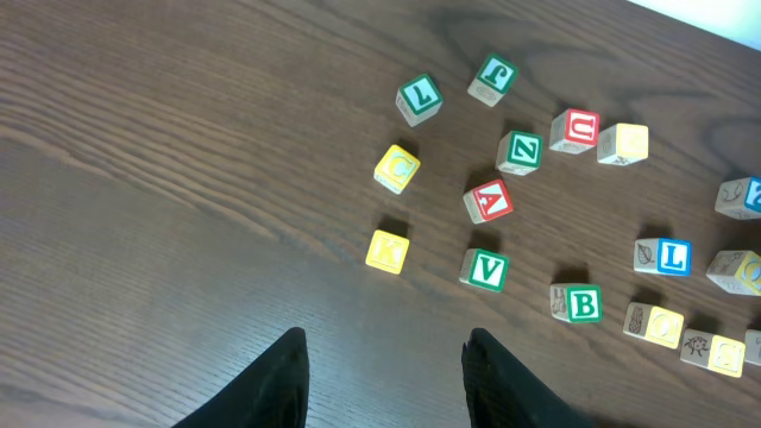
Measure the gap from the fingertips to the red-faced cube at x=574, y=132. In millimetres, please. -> About 319 mm
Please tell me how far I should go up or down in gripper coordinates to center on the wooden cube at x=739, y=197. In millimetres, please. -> Down 69 mm
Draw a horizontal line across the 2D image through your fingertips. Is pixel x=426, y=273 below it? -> No
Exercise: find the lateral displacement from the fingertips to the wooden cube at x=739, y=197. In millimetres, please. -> Right 328 mm
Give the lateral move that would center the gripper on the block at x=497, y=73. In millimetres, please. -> Right 102 mm
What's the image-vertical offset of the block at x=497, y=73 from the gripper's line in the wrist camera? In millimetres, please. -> Up 34 mm
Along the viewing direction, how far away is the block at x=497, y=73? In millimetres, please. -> About 345 mm
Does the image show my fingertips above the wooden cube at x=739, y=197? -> No
